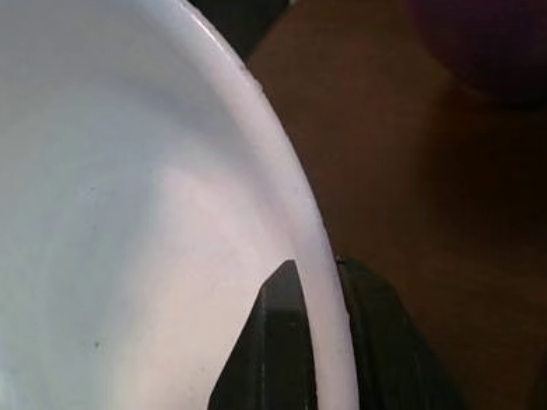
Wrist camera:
checking depth order, point <157, 21> or point <98, 63> nearer the camera? Tell me briefly.
Point <157, 21>, it seems.

Let me know the depth of point <0, 230>. (Unit: m) Tell me briefly.
Close to 0.153 meters.

Point <14, 273> is less than 0.4 meters from camera, true? (yes/no)
yes

what is distance of point <363, 284> to the camera
(Unit: m) Tell me briefly.
0.083 meters, roughly.

Which would the camera see as farther away: point <487, 112> or point <4, 241>? Answer in a sentence.
The more distant is point <487, 112>.

Measure point <157, 21> to point <0, 230>, straight line. (Unit: m) Tell me briefly.
approx 0.098 meters

